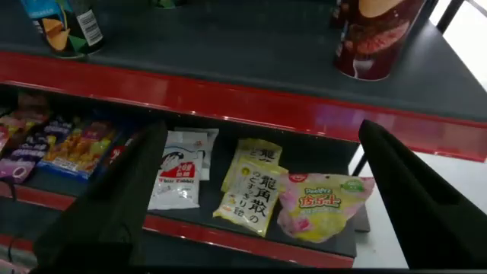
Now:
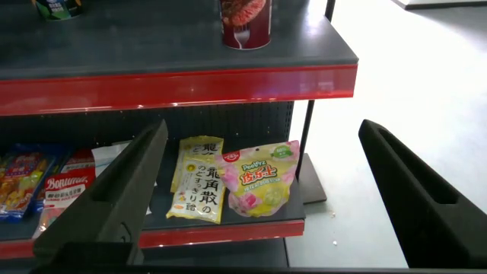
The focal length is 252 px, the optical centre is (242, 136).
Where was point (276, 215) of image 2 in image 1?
[324, 244]
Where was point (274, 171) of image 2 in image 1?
[337, 202]
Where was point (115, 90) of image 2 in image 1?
[213, 99]
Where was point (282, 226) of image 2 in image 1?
[329, 258]
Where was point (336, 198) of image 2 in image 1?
[382, 234]
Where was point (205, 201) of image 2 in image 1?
[254, 210]
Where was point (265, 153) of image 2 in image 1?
[334, 182]
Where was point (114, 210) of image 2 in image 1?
on the gripper
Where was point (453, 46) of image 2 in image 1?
out of view
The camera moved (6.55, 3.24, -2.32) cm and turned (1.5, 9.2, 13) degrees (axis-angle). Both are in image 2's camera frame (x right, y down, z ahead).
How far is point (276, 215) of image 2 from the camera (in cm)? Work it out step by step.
Match in image 1: (324, 244)
Lens distortion: small
Corrected for the turn = (324, 244) rotated by (-1.5, -9.2, -13) degrees = (304, 231)
Disparity in x = 304 - 276 = 28 px
Pixels from centre = 304 - 242 = 62 px
Depth = (focal length * move right - pixels from centre * move ahead) / disparity = (252 * 6.55 - 62 * (-2.32)) / 28 = (1650.6 - (-143.84)) / 28 = 1794.44 / 28 = 64.1 cm
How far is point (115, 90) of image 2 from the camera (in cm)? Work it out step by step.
Match in image 1: (213, 99)
Lens distortion: small
Corrected for the turn = (213, 99) rotated by (-1.5, -9.2, -13) degrees = (164, 117)
Disparity in x = 164 - 115 = 49 px
Pixels from centre = 164 - 242 = -78 px
Depth = (focal length * move right - pixels from centre * move ahead) / disparity = (252 * 6.55 - (-78) * (-2.32)) / 49 = (1650.6 - 180.96) / 49 = 1469.64 / 49 = 30.0 cm
